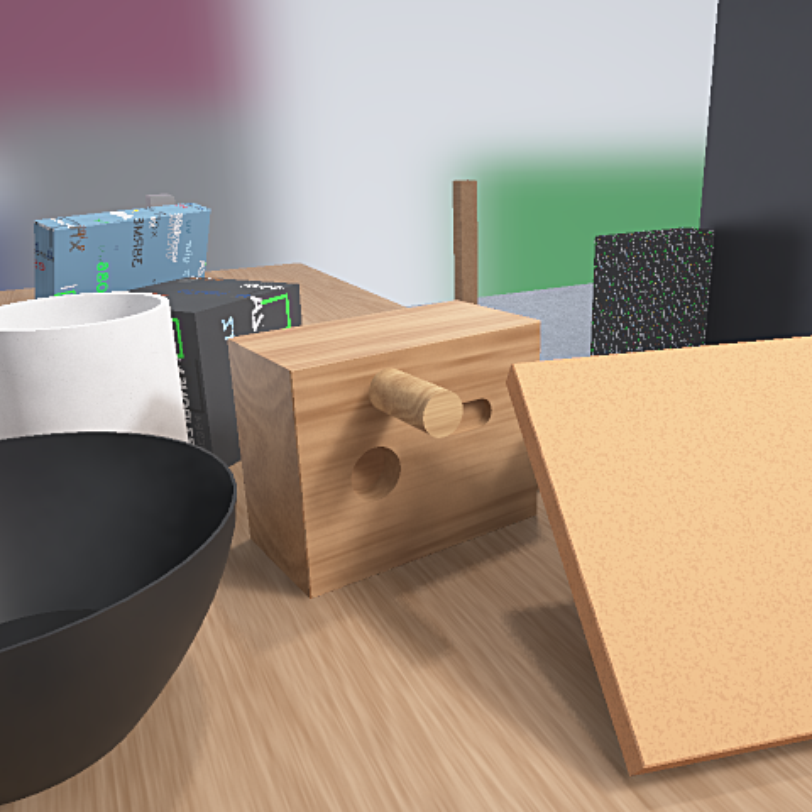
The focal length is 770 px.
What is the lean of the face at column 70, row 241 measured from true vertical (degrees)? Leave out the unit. 16
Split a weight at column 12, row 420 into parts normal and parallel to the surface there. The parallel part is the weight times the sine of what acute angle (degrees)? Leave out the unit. 90
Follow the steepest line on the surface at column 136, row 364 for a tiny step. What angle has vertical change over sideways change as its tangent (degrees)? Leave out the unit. 90
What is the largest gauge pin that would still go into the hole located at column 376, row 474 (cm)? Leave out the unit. 2.0
